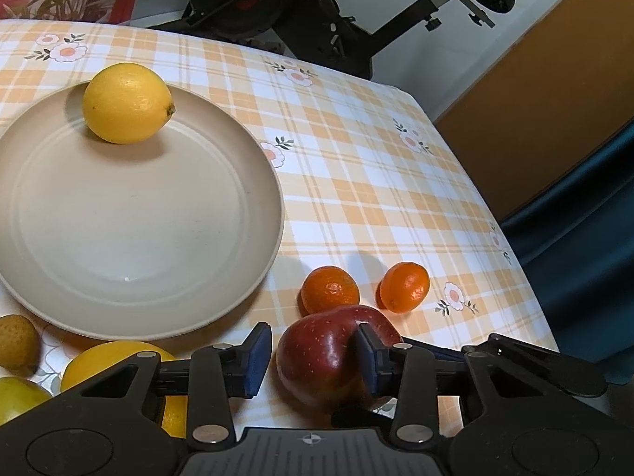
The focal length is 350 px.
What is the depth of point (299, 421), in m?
0.185
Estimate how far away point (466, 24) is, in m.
0.998
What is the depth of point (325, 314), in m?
0.161
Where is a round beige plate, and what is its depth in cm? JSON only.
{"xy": [145, 239], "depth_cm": 19.1}
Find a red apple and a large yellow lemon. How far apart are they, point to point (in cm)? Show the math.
Red apple: at (315, 355), depth: about 14.5 cm
Large yellow lemon: at (127, 101), depth: about 17.7 cm
Difference in the image plane: about 17.8 cm
Depth difference = 17.7 - 14.5 = 3.2 cm
Total distance = sqrt(difference in the image plane^2 + depth difference^2) = sqrt(17.8^2 + 3.2^2) = 18.1 cm
